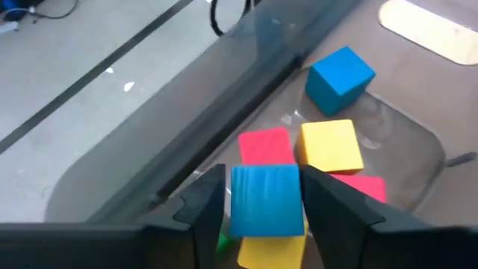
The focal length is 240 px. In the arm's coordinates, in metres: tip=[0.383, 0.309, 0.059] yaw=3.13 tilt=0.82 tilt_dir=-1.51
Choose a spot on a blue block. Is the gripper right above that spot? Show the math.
Blue block: pixel (266, 200)
Going straight down, the gripper lands at: (263, 179)
Offset right in the picture ≈ 0.000 m
Offset up in the picture ≈ -0.011 m
Picture right, in the arm's axes = (cos(yaw), sin(yaw)) = (cos(3.13), sin(3.13)) = (-1.000, 0.012)
Picture up, in the arm's axes = (-sin(yaw), cos(yaw)) = (-0.012, -1.000)
Move = offset right × picture right + offset up × picture up = 0.000 × (-1.000, 0.012) + (-0.011) × (-0.012, -1.000) = (0.000, 0.011) m
Target = tip + move = (0.383, 0.309) + (0.000, 0.011) = (0.383, 0.320) m
Distance to move = √(0.000² + 0.011²) = 0.011 m
Lined up (within 0.02 m)? 0.011 < 0.02, so yes
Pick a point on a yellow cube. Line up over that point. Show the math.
Yellow cube: pixel (327, 144)
Going straight down, the gripper lands at: (263, 179)
Offset right in the picture ≈ 0.037 m
Offset up in the picture ≈ 0.024 m
Picture right, in the arm's axes = (cos(yaw), sin(yaw)) = (cos(3.13), sin(3.13)) = (-1.000, 0.012)
Picture up, in the arm's axes = (-sin(yaw), cos(yaw)) = (-0.012, -1.000)
Move = offset right × picture right + offset up × picture up = 0.037 × (-1.000, 0.012) + 0.024 × (-0.012, -1.000) = (-0.037, -0.024) m
Target = tip + move = (0.383, 0.309) + (-0.037, -0.024) = (0.346, 0.285) m
Distance to move = √((-0.037)² + (-0.024)²) = 0.044 m
Lined up before moving (within 0.02 m)? 0.044 ≥ 0.02, so no
